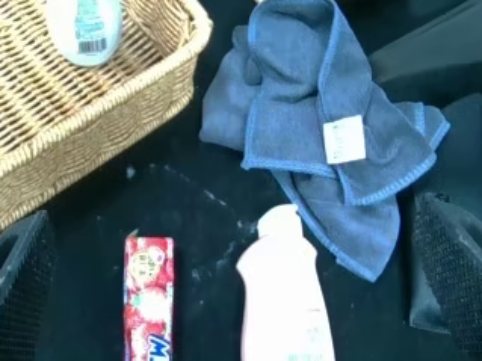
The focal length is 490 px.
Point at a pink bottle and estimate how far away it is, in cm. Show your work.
Location: (286, 331)
Opposite edges: (245, 300), (322, 296)
Size in pixels = √((322 - 245)² + (300 - 296)²) = 77 px
True size ≈ 4.6 cm
Distance = focal length × true size / size in pixels = 490 × 4.6 / 77 = 29.3 cm
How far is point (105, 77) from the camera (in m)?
0.35
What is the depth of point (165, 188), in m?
0.33
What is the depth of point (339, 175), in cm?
30.7
